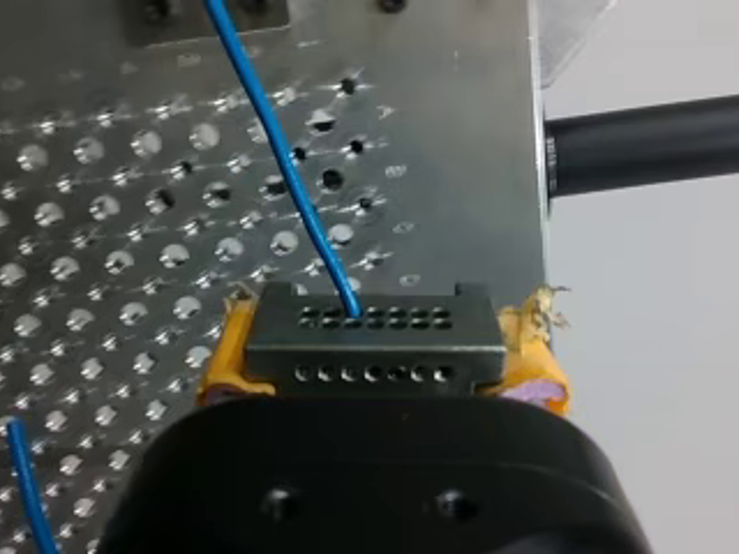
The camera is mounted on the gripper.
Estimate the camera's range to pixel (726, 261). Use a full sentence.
The camera sees pixel (726, 261) at a depth of 30.0 cm.

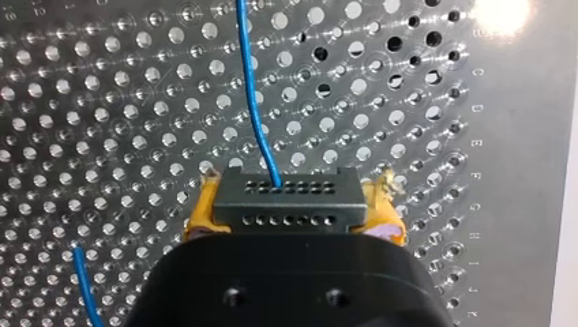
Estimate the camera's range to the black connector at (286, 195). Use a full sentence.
The camera sees the black connector at (286, 195) at a depth of 12.2 cm.

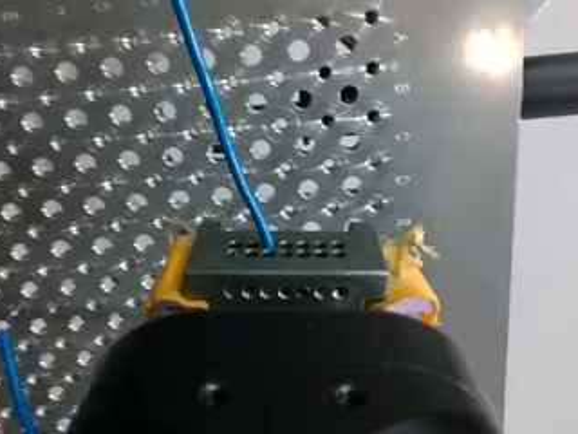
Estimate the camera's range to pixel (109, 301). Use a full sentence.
The camera sees pixel (109, 301) at a depth of 26.6 cm.

